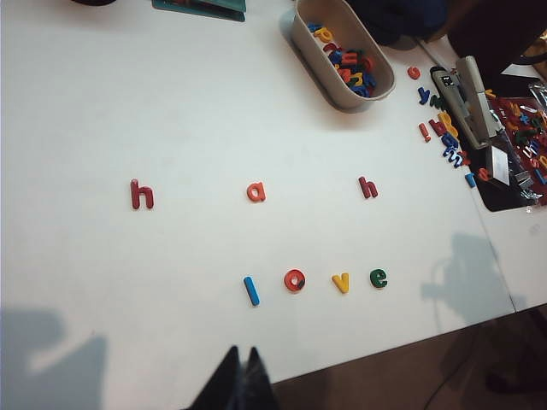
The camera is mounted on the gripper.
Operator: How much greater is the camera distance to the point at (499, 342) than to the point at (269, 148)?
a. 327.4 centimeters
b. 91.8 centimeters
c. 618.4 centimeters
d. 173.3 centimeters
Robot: b
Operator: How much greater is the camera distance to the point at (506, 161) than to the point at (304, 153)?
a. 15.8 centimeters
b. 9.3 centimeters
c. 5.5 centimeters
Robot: a
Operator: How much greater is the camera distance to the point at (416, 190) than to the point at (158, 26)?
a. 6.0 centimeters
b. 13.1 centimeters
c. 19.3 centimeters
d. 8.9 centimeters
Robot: d
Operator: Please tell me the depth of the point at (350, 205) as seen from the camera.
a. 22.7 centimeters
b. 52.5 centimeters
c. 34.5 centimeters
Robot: b
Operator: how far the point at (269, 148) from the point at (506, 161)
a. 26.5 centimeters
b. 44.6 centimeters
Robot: b
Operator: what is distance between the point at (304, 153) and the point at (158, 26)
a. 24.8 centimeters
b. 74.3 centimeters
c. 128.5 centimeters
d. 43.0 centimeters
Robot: a
